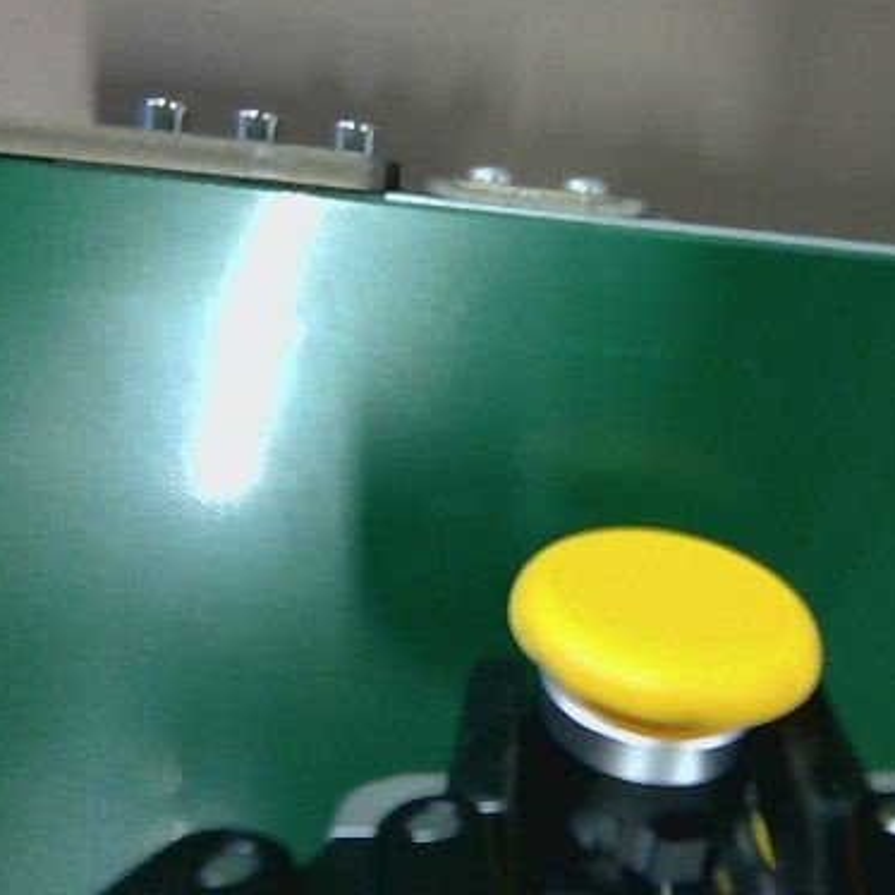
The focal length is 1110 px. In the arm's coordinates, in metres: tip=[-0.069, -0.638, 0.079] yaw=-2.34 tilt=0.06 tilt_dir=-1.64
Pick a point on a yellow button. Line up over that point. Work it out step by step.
Yellow button: at (678, 637)
Spot straight below the gripper: (657, 723)
Offset right in the picture ≈ 0.000 m
Offset up in the picture ≈ 0.021 m
Picture right, in the arm's axes = (cos(yaw), sin(yaw)) = (cos(-2.34), sin(-2.34)) = (-0.696, -0.718)
Picture up, in the arm's axes = (-sin(yaw), cos(yaw)) = (0.718, -0.696)
Move = offset right × picture right + offset up × picture up = 0.000 × (-0.696, -0.718) + 0.021 × (0.718, -0.696) = (0.015, -0.015) m
Target = tip + move = (-0.069, -0.638) + (0.015, -0.015) = (-0.054, -0.653) m
Length of the move = √(0.015² + (-0.015)²) = 0.021 m
Already lined up (within 0.02 m)? 0.021 ≥ 0.02, so no
